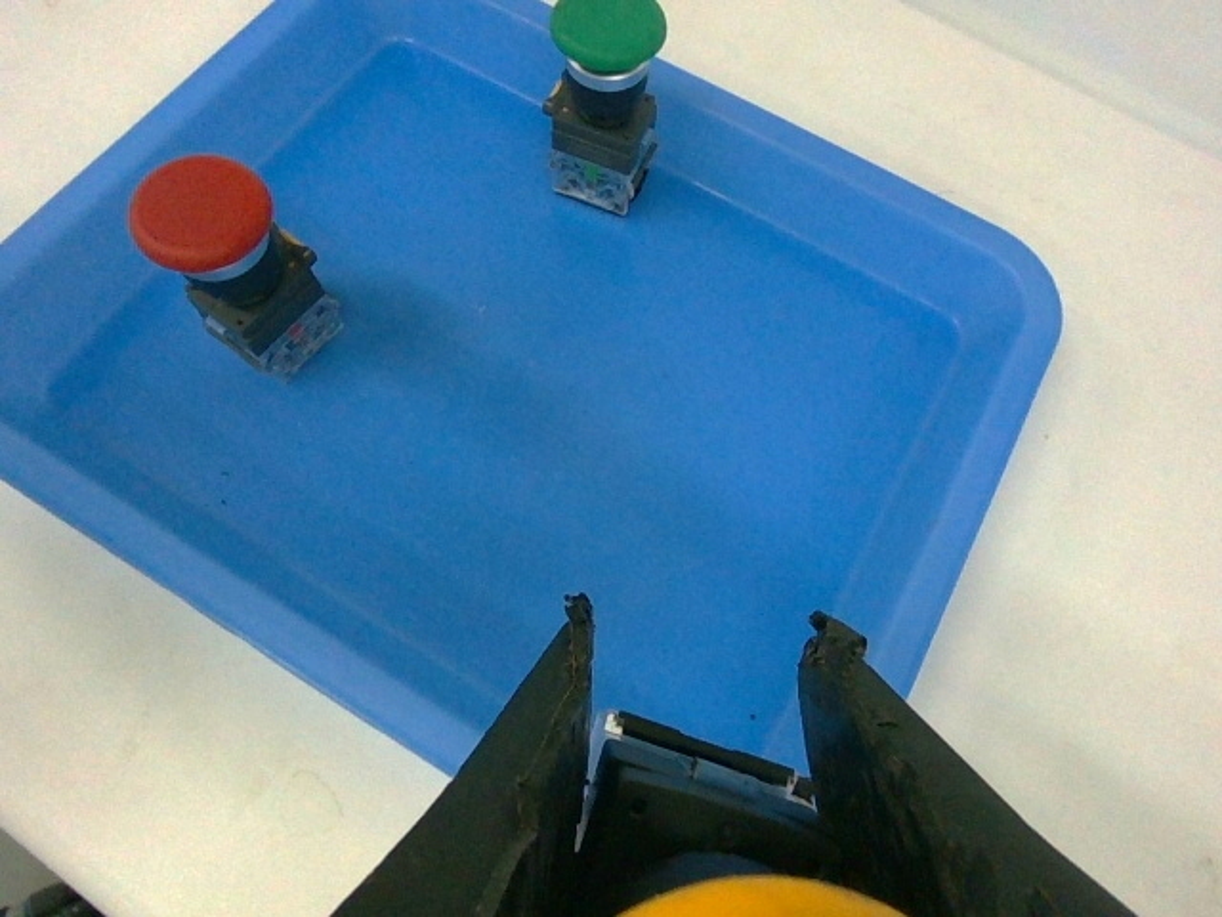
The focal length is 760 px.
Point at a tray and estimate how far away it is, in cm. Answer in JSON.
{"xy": [993, 308], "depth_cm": 28.3}
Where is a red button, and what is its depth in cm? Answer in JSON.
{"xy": [201, 214], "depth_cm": 21.1}
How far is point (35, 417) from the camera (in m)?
0.259
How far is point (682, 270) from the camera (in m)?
0.301
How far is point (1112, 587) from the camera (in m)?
0.268
